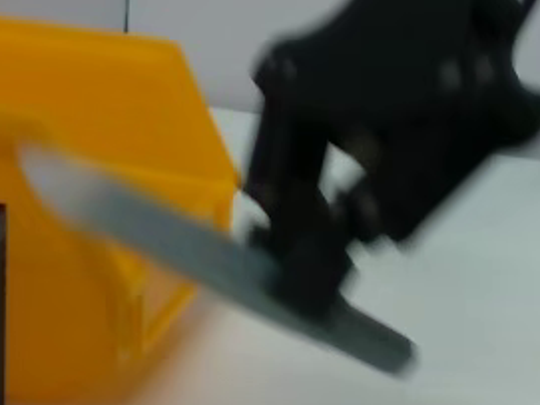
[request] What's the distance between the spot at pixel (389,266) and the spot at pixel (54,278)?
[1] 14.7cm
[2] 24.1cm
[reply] [2] 24.1cm
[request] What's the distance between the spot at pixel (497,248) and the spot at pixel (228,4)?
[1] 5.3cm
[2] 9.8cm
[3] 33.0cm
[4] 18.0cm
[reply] [3] 33.0cm
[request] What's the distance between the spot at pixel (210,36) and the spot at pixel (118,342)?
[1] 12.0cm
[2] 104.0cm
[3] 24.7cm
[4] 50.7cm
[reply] [4] 50.7cm
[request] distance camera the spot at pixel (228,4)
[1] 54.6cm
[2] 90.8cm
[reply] [2] 90.8cm
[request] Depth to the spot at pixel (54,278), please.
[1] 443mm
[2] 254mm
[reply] [1] 443mm
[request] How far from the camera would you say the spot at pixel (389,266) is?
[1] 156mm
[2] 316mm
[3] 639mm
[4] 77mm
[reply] [3] 639mm
